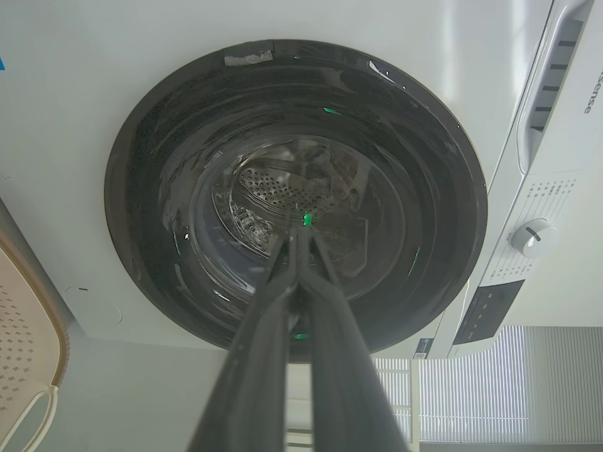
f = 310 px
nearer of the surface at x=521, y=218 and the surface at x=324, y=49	the surface at x=324, y=49
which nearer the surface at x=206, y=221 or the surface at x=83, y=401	the surface at x=206, y=221
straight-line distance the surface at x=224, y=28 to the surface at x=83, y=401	33 in
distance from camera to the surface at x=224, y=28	12 in
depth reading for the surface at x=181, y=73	12 in
